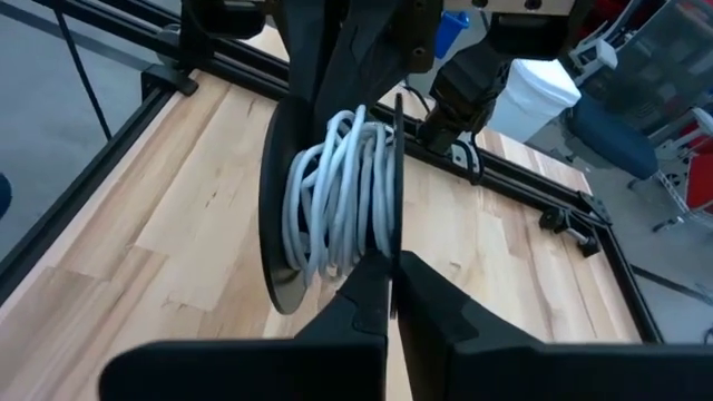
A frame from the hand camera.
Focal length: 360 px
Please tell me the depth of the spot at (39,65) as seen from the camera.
126.6cm.
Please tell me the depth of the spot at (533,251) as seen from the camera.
54.3cm.
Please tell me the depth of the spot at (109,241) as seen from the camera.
31.0cm.
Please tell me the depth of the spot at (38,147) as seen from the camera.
109.2cm.
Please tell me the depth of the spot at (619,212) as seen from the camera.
244.7cm.
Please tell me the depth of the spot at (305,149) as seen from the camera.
12.1cm.
